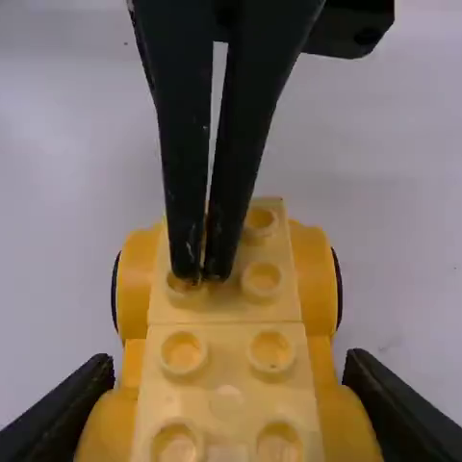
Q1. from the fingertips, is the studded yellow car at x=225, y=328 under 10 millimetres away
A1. no

